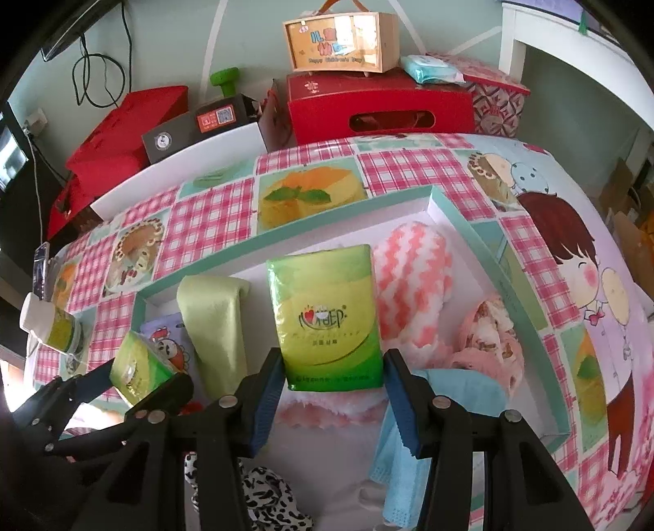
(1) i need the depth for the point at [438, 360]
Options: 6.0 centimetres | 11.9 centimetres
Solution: 11.9 centimetres
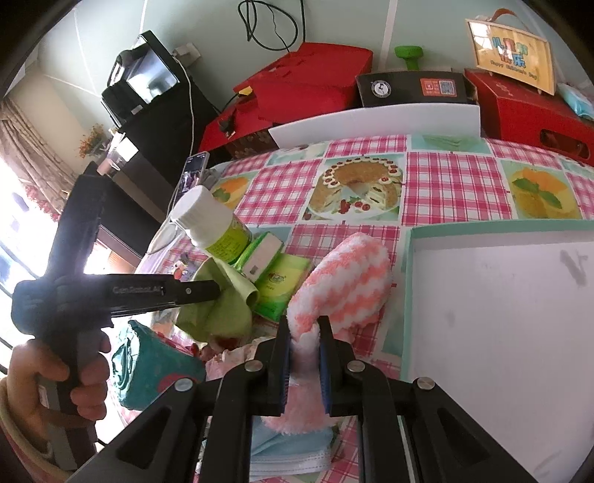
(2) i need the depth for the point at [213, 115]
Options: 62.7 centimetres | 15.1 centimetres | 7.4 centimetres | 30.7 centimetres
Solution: 62.7 centimetres
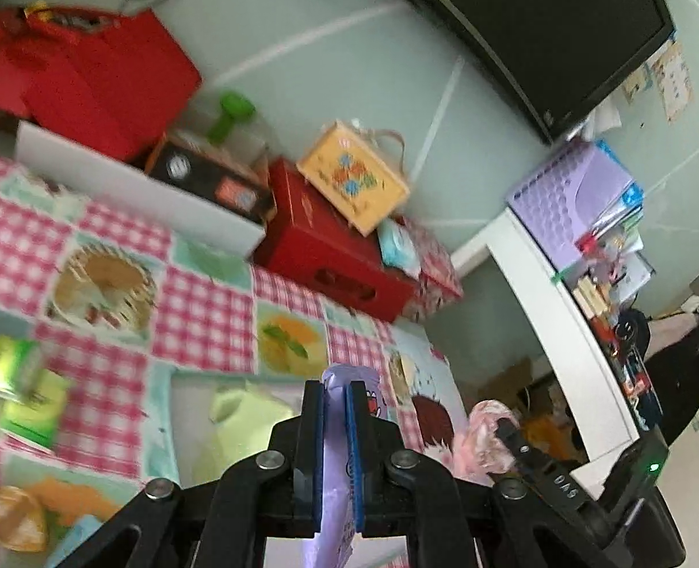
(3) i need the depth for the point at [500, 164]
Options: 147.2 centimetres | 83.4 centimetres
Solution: 83.4 centimetres
